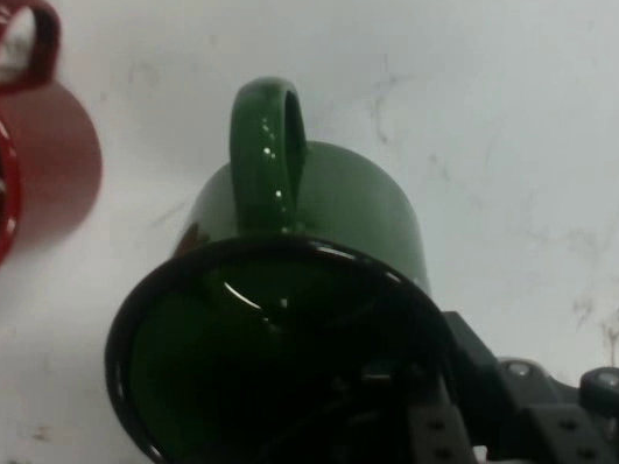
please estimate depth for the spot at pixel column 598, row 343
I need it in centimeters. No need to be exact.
That's 35 centimeters.
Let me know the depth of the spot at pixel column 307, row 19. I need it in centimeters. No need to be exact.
Depth: 34 centimeters.
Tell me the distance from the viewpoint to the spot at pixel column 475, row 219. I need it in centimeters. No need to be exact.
I'd say 35 centimeters.
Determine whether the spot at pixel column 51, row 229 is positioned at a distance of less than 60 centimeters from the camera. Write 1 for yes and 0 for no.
1
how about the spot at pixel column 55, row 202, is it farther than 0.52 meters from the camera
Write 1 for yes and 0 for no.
0
